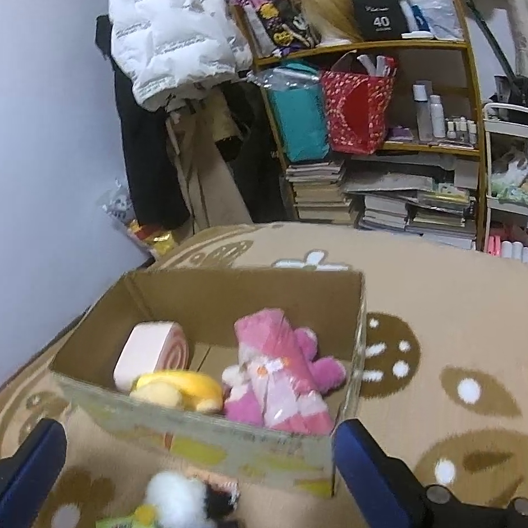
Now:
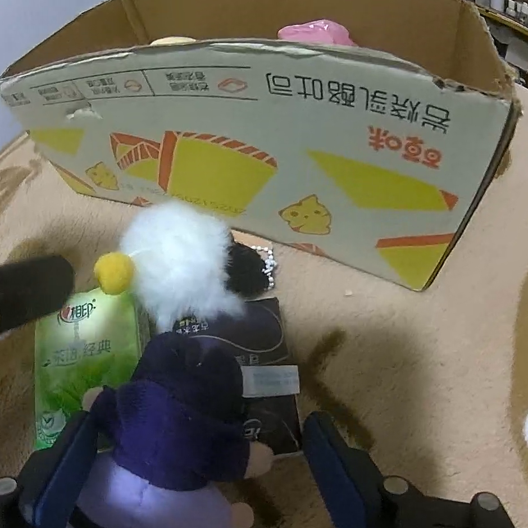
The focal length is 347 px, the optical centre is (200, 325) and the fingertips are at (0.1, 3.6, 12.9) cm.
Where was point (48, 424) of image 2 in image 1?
out of view
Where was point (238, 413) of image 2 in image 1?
out of view
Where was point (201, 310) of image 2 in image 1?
out of view
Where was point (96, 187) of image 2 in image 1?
[122, 438]
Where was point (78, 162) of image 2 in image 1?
[111, 425]
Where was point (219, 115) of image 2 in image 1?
[194, 433]
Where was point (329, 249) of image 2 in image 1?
[269, 483]
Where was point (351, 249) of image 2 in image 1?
[281, 483]
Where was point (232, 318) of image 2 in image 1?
out of view
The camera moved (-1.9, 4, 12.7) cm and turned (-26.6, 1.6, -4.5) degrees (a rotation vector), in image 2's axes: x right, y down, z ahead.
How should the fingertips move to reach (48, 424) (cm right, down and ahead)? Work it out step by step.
In image 1: out of view, so can't triangulate
Depth by eye ~ 13.3 cm
Right of the camera ~ -6.4 cm
Down from the camera ~ 4.2 cm
Offset = (right, down, depth) - fingertips = (-6.4, 4.2, 13.3) - (0.1, 3.6, 12.9) = (-6.5, 0.6, 0.4) cm
If I closed now, would that point be between the fingertips? no
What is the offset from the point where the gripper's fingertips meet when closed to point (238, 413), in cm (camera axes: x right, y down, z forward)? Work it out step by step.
In image 1: out of view, so can't triangulate
Depth by eye ~ 11.6 cm
Right of the camera = (x - centre x) * depth / focal length = (238 - 200) * 11.6 / 347 = 1.3 cm
Down from the camera = (y - centre y) * depth / focal length = (413 - 325) * 11.6 / 347 = 2.9 cm
Offset = (right, down, depth) - fingertips = (1.3, 2.9, 11.6) - (0.1, 3.6, 12.9) = (1.2, -0.7, -1.3) cm
If I closed now, would that point be between the fingertips? yes
